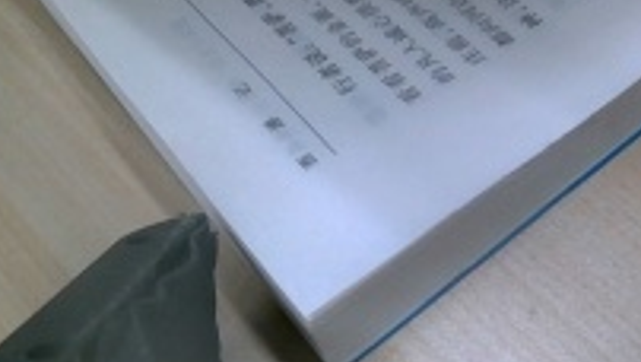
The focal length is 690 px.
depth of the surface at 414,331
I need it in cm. It's about 10.3 cm away.
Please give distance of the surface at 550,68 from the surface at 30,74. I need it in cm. Looks like 9.7 cm.
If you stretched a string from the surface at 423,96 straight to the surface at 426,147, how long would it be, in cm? 1.0 cm or so.
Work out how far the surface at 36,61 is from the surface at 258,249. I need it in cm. It comes to 6.9 cm.
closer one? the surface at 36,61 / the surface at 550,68 The surface at 550,68 is nearer the lens.
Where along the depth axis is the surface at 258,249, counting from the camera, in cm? Close to 10.1 cm.
